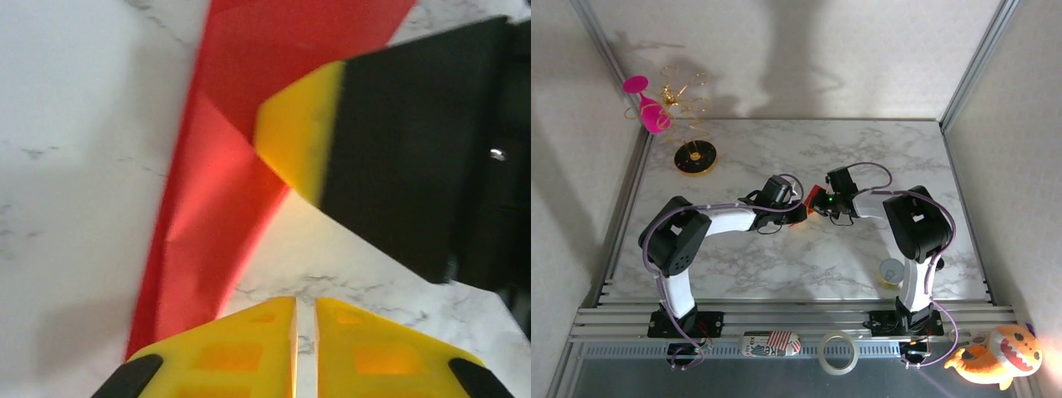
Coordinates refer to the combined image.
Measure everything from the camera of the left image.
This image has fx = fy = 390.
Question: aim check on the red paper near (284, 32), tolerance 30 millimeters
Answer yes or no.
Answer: No

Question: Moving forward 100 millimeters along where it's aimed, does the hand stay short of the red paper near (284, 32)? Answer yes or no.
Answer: No

